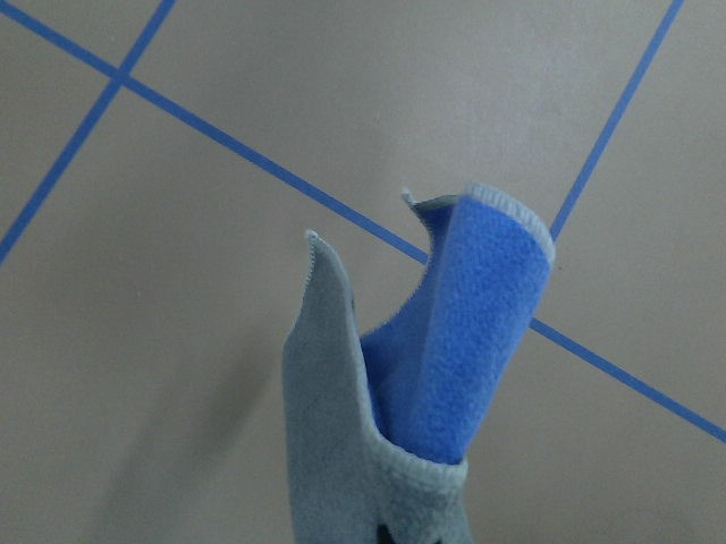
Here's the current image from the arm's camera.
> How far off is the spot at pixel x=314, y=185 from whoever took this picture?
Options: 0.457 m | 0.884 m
0.457 m
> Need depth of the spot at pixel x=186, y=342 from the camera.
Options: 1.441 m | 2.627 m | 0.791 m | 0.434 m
0.434 m
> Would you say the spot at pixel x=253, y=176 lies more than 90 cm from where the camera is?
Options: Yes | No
No
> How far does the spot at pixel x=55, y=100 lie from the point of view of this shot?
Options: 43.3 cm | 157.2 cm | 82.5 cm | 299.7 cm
43.3 cm
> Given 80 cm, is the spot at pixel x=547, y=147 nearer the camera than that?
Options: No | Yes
Yes
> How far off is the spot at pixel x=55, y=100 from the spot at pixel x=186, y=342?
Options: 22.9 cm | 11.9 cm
22.9 cm
